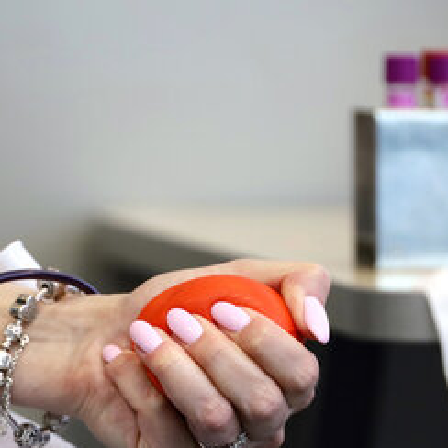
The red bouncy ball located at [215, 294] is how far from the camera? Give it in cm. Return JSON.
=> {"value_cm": 79.5}
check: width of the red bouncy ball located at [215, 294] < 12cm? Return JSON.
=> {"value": true}
